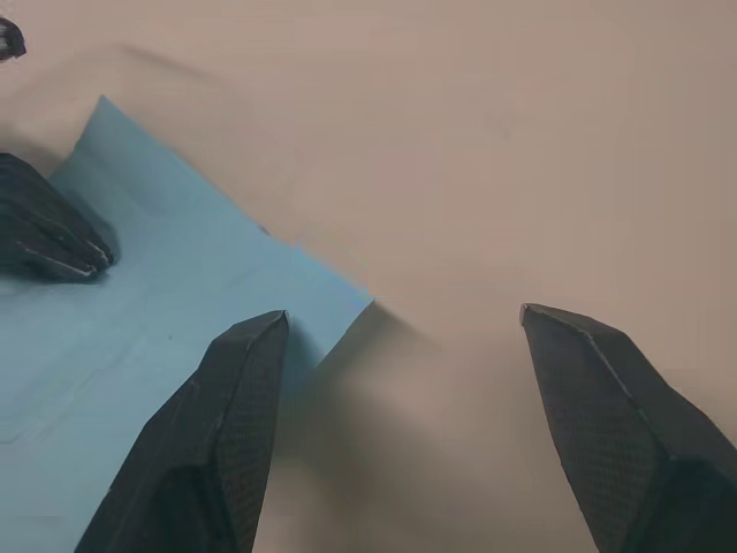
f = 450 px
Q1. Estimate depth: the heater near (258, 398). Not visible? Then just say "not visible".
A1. not visible

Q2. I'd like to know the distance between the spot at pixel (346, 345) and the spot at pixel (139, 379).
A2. 2.0 in

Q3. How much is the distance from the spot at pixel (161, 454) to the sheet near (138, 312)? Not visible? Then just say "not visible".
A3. 2.8 in

